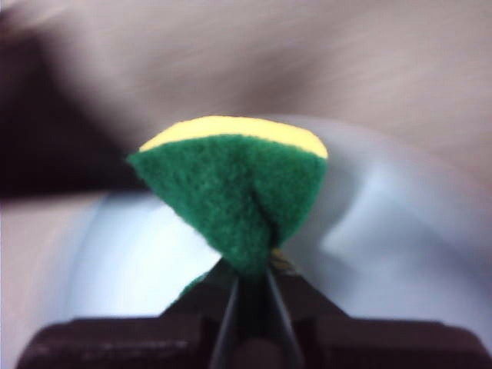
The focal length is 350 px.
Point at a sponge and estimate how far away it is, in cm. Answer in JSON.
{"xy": [241, 178], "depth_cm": 10.3}
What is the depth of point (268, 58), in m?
0.31
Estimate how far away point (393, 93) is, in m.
0.28
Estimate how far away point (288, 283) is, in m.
0.10
